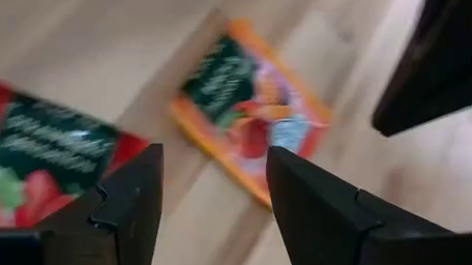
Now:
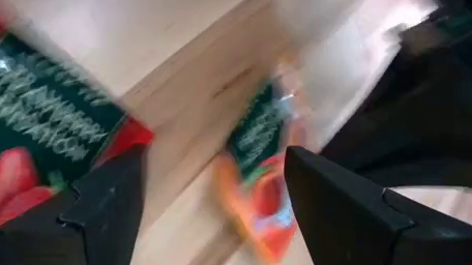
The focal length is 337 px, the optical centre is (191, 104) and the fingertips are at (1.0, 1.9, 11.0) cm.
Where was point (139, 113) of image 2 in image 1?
[134, 128]
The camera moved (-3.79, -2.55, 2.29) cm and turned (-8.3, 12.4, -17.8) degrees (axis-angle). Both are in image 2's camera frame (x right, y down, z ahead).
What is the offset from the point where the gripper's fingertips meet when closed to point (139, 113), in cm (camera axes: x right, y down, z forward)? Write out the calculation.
Same point in image 1: (134, 128)
Lens distortion: small
Without the rotation = (134, 128) rotated by (8.3, -12.4, 17.8) degrees = (58, 48)
Parallax in x = 58 - 139 = -81 px
Pixels from centre = 58 - 191 = -133 px
Depth = (focal length × move right - pixels from centre × move ahead) / parallax = (337 × (-3.79) - (-133) × 2.29) / (-81) = (-1277.23 - (-304.57)) / (-81) = -972.66 / (-81) = 12.0 cm
Right of the camera = (x - centre x) × depth / focal length = (139 - 191) × 12.0 / 337 = -1.9 cm
Down from the camera = (y - centre y) × depth / focal length = (113 - 104) × 12.0 / 337 = 0.3 cm
From the fingertips = (right, down, depth) - fingertips = (-1.9, 0.3, 12.0) - (1.0, 1.9, 11.0) = (-2.9, -1.6, 1.0) cm
Would closing now pinch that exact spot? no
